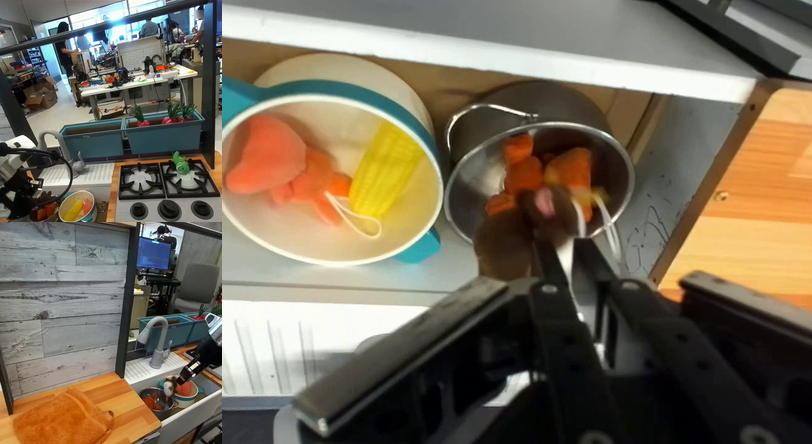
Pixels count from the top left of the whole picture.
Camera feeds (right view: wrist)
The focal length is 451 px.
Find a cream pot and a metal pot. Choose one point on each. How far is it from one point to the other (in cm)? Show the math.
Cream pot: pixel (343, 69), depth ≈ 24.2 cm
Metal pot: pixel (567, 106), depth ≈ 27.4 cm
Offset in the image plane ≈ 12.6 cm
Depth offset = 27.4 - 24.2 = 3.2 cm
Straight-line distance = sqrt(offset in the image plane^2 + depth offset^2) = sqrt(12.6^2 + 3.2^2) = 13.0 cm
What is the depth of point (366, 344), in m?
0.292
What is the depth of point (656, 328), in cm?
9.9
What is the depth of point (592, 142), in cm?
28.2
